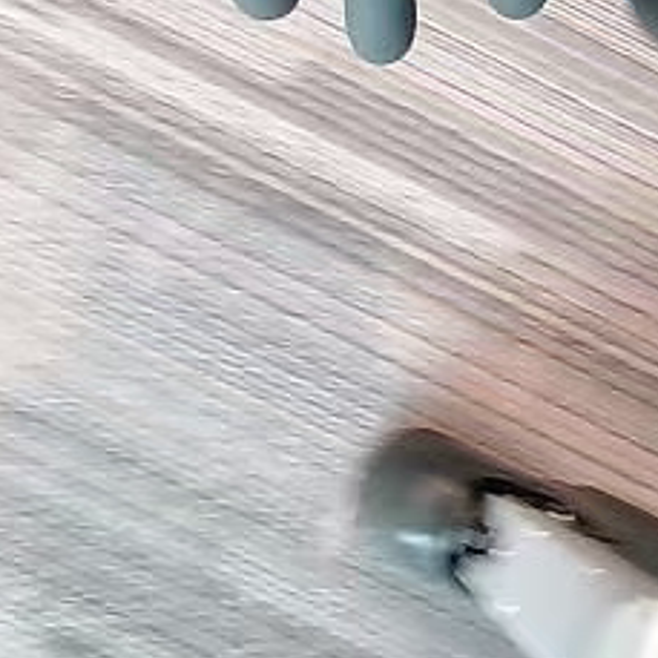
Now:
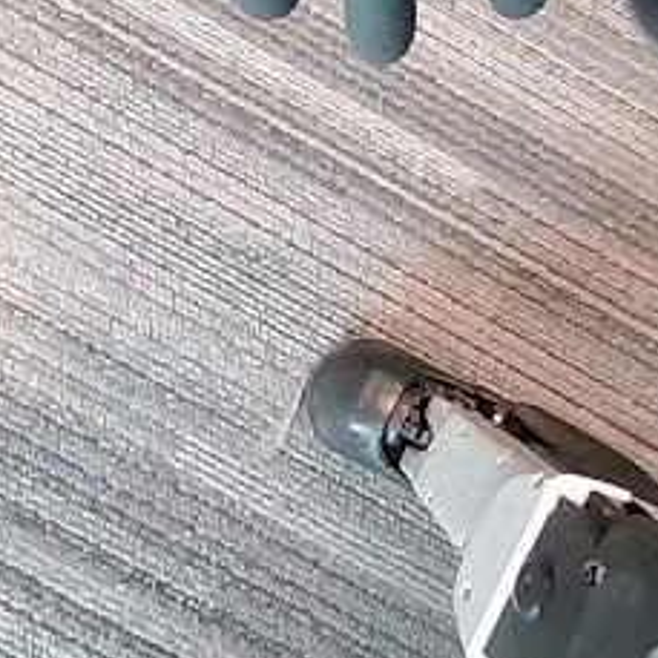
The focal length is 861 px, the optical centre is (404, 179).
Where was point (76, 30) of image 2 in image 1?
[74, 109]
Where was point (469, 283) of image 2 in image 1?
[515, 357]
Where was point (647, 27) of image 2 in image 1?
on the gripper
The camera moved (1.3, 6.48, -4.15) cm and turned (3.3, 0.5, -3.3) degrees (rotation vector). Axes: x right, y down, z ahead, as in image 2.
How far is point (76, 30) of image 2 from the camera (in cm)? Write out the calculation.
Match in image 1: (74, 109)
Lens distortion: small
Without the rotation = (74, 109) rotated by (-3.3, -0.5, 3.3) degrees = (70, 139)
Disparity in y = 139 - 30 = 109 px
Pixels from centre = 139 - 179 = -40 px
Depth = (focal length · move down - pixels from centre · move ahead) / disparity = (861 · 6.48 - (-40) · (-4.15)) / 109 = (5579.28 - 166) / 109 = 5413.28 / 109 = 49.7 cm
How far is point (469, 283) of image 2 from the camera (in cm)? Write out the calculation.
Match in image 1: (515, 357)
Lens distortion: small
Without the rotation = (515, 357) rotated by (-3.3, -0.5, 3.3) degrees = (497, 415)
Disparity in y = 415 - 283 = 132 px
Pixels from centre = 415 - 179 = 236 px
Depth = (focal length · move down - pixels from centre · move ahead) / disparity = (861 · 6.48 - 236 · (-4.15)) / 132 = (5579.28 - (-979.4)) / 132 = 6558.68 / 132 = 49.7 cm
